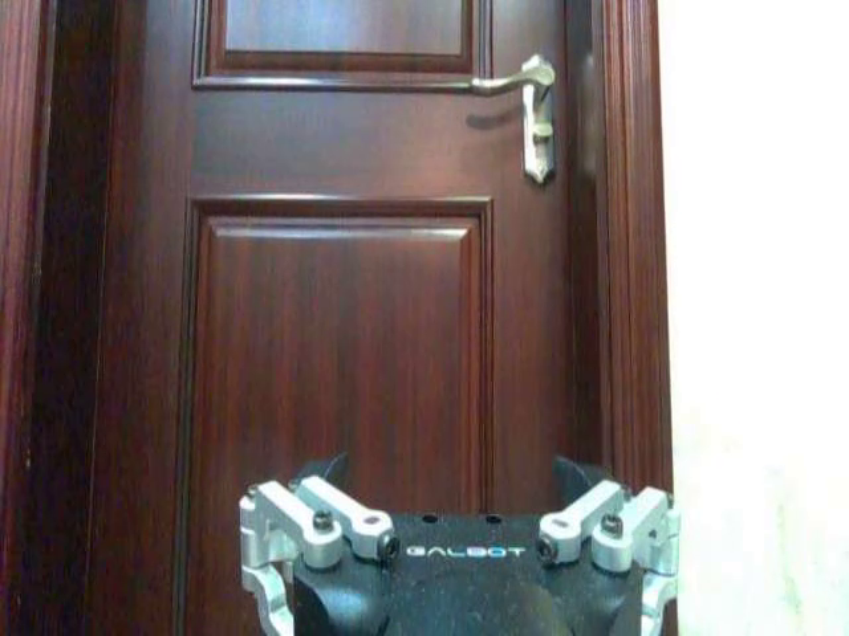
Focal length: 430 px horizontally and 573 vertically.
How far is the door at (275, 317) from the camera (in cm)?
61.7
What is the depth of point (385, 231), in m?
0.636
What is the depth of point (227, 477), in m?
0.609
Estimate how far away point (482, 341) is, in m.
0.625
